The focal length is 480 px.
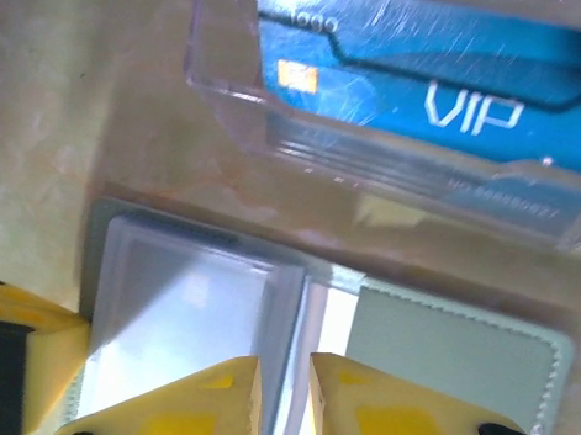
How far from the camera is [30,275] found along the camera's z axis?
0.196 meters

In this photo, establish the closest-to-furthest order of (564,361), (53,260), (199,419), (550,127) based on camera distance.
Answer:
1. (199,419)
2. (550,127)
3. (564,361)
4. (53,260)

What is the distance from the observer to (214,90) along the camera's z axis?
162mm

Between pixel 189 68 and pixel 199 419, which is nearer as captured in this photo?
pixel 199 419

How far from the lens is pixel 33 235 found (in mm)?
193

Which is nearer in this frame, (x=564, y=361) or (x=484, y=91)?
(x=484, y=91)

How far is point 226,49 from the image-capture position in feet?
0.520

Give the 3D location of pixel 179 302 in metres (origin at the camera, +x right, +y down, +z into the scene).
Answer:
(-0.037, 0.028, 0.160)

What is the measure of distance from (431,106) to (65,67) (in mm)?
142

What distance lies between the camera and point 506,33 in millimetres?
93

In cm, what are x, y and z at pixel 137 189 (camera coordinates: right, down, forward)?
(-5.6, -1.1, 17.5)

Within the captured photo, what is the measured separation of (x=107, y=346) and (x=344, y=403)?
4.90 inches

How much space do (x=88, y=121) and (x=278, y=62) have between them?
9.4cm

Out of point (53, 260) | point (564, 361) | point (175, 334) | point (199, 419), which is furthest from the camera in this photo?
point (53, 260)

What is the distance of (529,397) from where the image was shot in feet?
0.459

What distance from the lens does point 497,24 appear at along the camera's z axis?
0.302 feet

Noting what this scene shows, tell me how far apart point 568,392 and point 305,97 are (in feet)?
0.359

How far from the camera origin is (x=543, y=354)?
138 millimetres

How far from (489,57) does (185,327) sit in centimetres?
12.0

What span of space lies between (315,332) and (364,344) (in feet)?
0.051

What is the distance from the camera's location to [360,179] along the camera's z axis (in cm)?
15.0

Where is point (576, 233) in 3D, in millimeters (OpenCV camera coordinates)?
(77, 4, 131)

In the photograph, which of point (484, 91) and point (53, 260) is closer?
point (484, 91)
